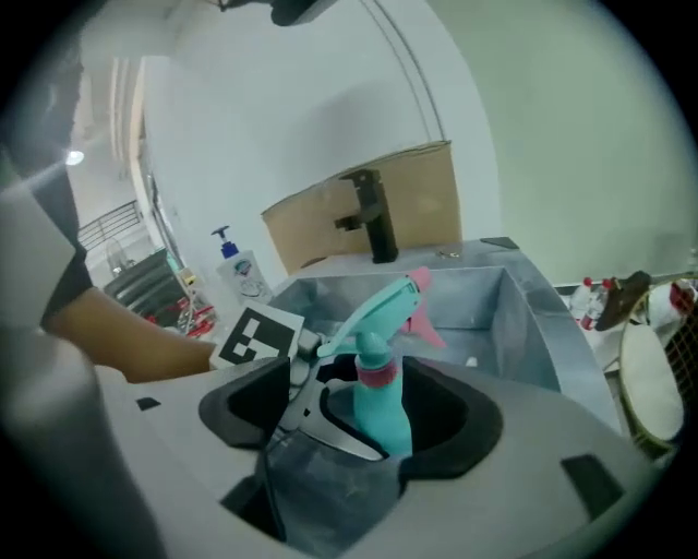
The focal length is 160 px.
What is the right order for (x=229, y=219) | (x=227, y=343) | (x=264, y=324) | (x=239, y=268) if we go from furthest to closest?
(x=229, y=219), (x=239, y=268), (x=264, y=324), (x=227, y=343)

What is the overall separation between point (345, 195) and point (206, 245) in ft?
3.884

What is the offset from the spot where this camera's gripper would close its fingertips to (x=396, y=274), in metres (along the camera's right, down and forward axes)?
(0.095, -0.056, 0.173)

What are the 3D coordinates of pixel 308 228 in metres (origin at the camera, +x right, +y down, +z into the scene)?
(-0.121, -0.152, 0.508)

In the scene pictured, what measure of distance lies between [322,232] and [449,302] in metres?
0.387

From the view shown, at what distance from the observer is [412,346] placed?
0.287 meters

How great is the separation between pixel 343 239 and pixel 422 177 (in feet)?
0.849

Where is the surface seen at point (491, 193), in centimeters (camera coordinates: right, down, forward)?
(29.4, -16.7, 24.7)

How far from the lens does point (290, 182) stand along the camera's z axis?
0.465 m

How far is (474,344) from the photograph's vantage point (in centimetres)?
24.1

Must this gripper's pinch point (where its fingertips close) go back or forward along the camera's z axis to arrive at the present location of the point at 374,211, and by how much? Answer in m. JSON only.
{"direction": "forward", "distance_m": 0.131}

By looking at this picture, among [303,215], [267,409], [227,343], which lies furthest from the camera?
[303,215]

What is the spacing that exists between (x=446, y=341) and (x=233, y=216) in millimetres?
932

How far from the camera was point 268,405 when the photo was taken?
2.58 inches

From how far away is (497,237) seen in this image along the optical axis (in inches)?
10.67

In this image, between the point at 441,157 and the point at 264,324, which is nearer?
the point at 264,324

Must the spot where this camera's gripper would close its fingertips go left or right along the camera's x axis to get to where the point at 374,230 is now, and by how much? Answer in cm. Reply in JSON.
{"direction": "right", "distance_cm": 6.2}

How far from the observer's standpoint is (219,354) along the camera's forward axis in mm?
104

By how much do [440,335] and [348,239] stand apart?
12.92 inches

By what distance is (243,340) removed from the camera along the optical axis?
4.79 inches

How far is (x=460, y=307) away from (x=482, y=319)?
53 mm

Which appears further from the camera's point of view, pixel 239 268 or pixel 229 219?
pixel 229 219

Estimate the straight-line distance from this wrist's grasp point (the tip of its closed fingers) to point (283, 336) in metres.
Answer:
0.062

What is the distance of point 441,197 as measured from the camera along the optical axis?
0.294 meters

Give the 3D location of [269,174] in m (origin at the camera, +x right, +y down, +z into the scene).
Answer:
(-0.258, -0.347, 0.479)

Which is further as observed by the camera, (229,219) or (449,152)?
(229,219)

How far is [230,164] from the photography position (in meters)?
0.525
